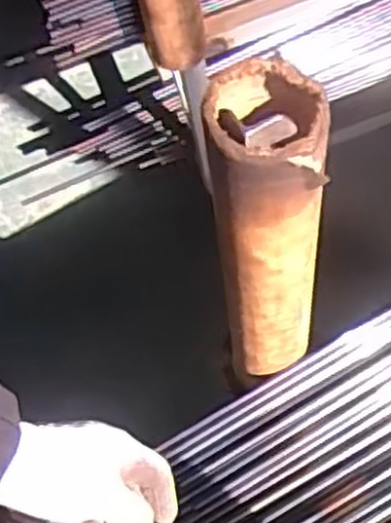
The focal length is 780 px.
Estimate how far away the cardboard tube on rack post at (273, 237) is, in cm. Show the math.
Edge pixels: (255, 58), (291, 366)
Actual size ≈ 27.9 cm
Size in pixels = √((291 − 255)² + (366 − 58)²) = 310 px
Depth = focal length × actual size / size in pixels = 780 × 27.9 / 310 = 70.2 cm
